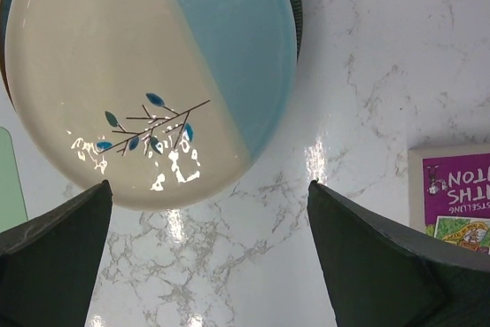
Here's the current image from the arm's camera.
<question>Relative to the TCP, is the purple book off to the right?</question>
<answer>Yes.</answer>
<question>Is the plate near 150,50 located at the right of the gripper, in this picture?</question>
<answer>No.</answer>
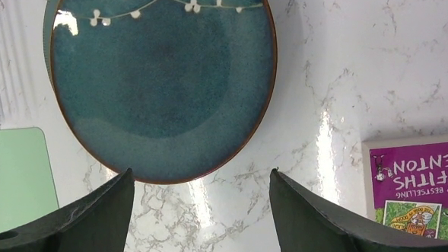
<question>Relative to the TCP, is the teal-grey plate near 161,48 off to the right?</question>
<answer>No.</answer>
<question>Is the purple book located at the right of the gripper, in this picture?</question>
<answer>Yes.</answer>
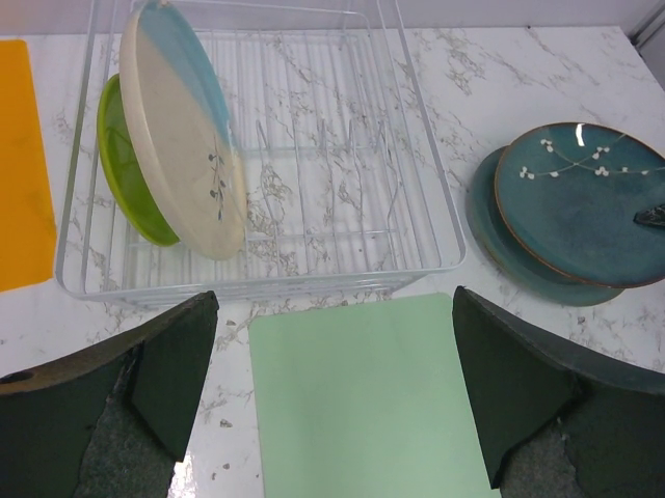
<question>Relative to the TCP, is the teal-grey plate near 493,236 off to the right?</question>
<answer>Yes.</answer>
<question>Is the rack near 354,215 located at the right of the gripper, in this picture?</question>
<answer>Yes.</answer>
